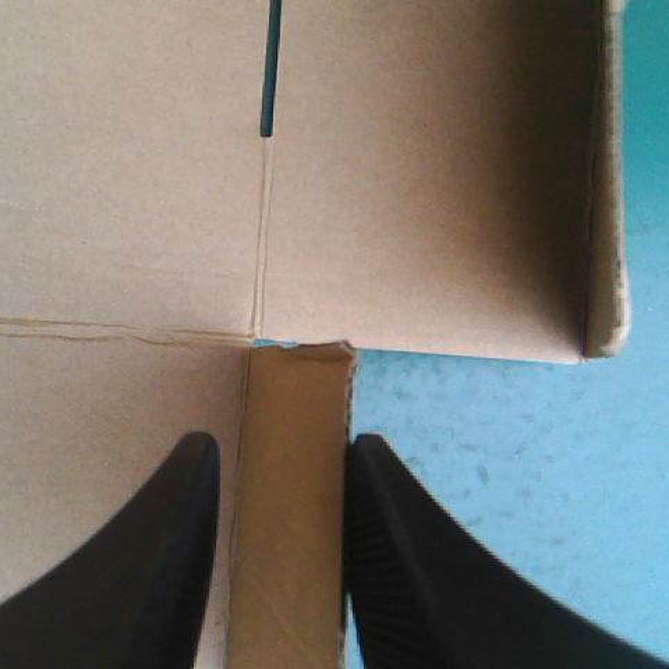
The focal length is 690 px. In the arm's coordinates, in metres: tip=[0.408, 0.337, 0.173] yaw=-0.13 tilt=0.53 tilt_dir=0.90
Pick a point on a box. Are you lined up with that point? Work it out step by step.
Box: at (74, 233)
Spot straight below the gripper: (200, 435)
Error right in the image ≈ -0.038 m
Error up in the image ≈ 0.056 m
Image right, in the arm's axes = (cos(yaw), sin(yaw)) = (cos(-0.13), sin(-0.13)) = (0.992, -0.130)
Image up, in the arm's axes = (-sin(yaw), cos(yaw)) = (0.130, 0.992)
Move = error right · image right + error up · image up = -0.038 · (0.992, -0.130) + 0.056 · (0.130, 0.992) = (-0.030, 0.060) m
Target = tip + move = (0.408, 0.337) + (-0.030, 0.060) = (0.378, 0.397) m
Length of the move = √((-0.030)² + 0.060²) = 0.067 m
Lined up (within 0.02 m)? 0.067 ≥ 0.02, so no
